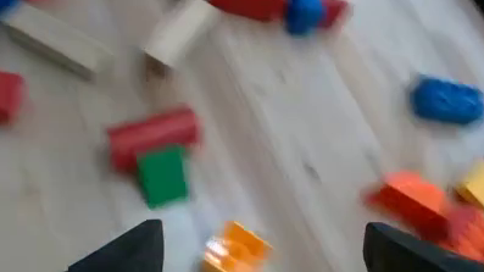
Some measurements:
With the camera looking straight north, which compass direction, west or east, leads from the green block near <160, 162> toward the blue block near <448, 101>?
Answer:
east
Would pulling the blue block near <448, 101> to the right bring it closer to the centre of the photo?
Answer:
no
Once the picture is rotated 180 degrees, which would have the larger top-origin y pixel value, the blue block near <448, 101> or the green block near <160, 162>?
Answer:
the blue block
